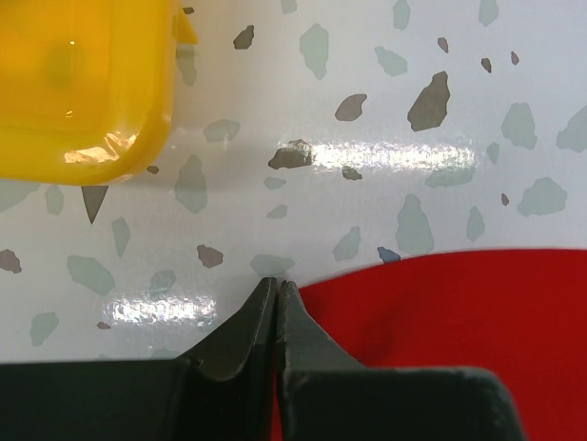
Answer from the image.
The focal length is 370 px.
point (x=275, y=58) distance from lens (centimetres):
14.2
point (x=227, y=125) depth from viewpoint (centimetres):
14.4
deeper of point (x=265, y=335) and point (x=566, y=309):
point (x=566, y=309)
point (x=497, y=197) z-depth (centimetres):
15.2
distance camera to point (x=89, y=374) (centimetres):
3.3
